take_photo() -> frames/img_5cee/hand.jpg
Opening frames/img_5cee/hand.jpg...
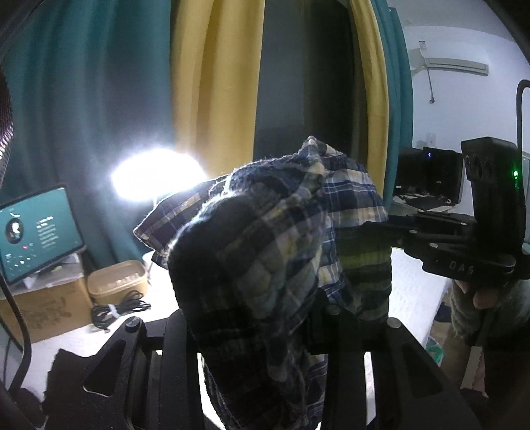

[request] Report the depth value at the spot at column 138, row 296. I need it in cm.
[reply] Roughly 36.1 cm.
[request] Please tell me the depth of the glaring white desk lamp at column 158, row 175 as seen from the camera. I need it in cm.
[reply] Roughly 32.2 cm.
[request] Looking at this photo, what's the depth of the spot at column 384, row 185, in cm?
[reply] Roughly 91.3 cm.
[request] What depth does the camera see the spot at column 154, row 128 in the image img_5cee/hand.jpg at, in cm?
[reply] Roughly 33.9 cm.
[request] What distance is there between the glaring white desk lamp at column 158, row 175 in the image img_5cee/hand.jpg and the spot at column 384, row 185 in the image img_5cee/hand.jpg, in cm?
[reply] Roughly 101.1 cm.
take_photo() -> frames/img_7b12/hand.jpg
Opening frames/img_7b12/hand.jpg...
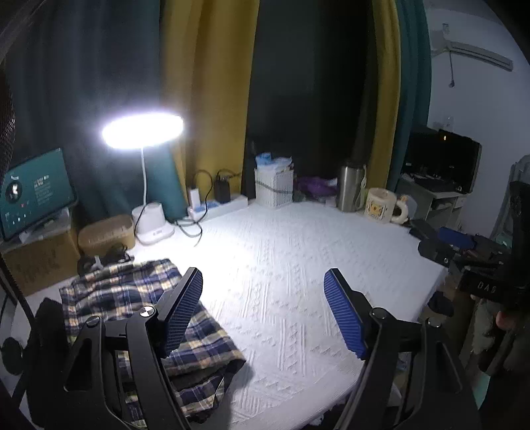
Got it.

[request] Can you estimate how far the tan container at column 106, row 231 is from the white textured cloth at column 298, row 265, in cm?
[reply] Roughly 46.4 cm.
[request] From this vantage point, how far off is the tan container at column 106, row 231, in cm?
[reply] Roughly 39.2 cm.
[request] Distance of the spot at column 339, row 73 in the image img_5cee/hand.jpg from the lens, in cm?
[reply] Roughly 77.3 cm.
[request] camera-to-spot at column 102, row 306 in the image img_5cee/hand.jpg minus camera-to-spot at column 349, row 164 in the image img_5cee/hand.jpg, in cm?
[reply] Roughly 11.6 cm.
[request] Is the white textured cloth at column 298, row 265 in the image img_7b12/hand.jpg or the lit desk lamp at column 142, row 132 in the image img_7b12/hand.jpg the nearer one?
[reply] The lit desk lamp.
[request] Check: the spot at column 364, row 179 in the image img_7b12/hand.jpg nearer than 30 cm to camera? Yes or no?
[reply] No.
